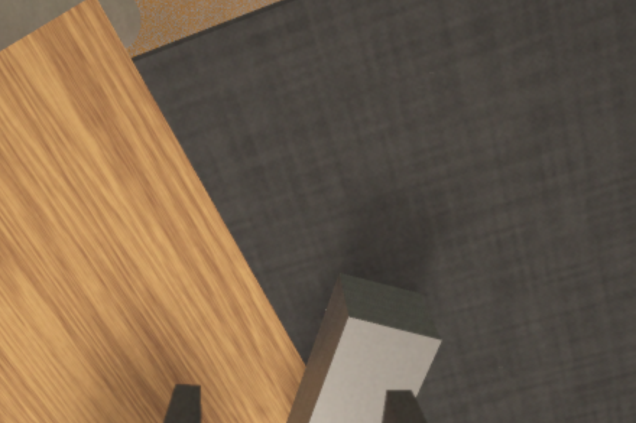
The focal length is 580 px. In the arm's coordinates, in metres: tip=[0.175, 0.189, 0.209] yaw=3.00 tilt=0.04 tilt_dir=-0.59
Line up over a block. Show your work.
Block: at (353, 383)
Going straight down, the gripper lands at: (286, 210)
Error right in the picture ≈ 0.031 m
Error up in the picture ≈ -0.063 m
Picture right, in the arm's axes = (cos(yaw), sin(yaw)) = (cos(3.00), sin(3.00)) = (-0.990, 0.141)
Picture up, in the arm's axes = (-sin(yaw), cos(yaw)) = (-0.141, -0.990)
Move = error right × picture right + error up × picture up = 0.031 × (-0.990, 0.141) + (-0.063) × (-0.141, -0.990) = (-0.022, 0.067) m
Goal = tip + move = (0.175, 0.189) + (-0.022, 0.067) = (0.153, 0.256) m
Distance to move = √((-0.022)² + 0.067²) = 0.071 m
Lined up before moving (within 0.02 m)? 0.071 ≥ 0.02, so no
